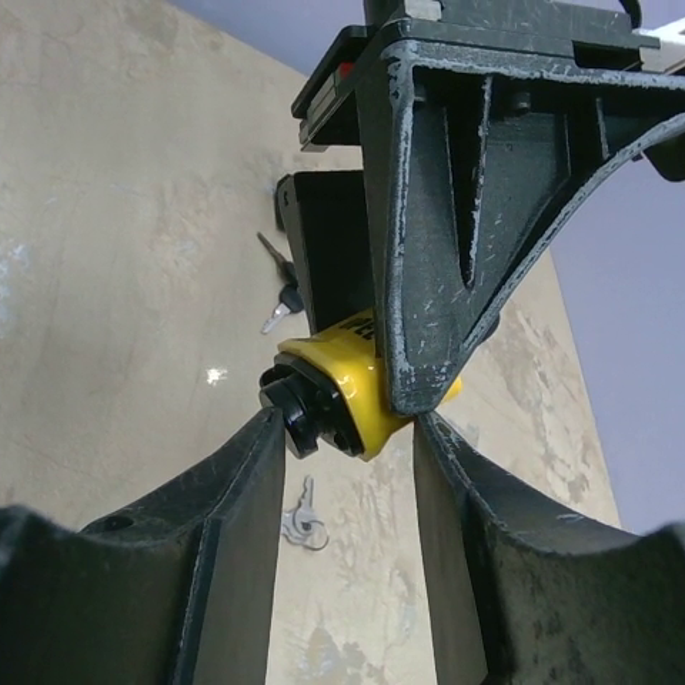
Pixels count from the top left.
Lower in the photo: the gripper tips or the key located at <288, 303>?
the gripper tips

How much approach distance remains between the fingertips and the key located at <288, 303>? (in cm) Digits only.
21.8

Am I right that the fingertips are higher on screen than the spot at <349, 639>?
yes

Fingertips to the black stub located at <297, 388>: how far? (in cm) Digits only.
1.6

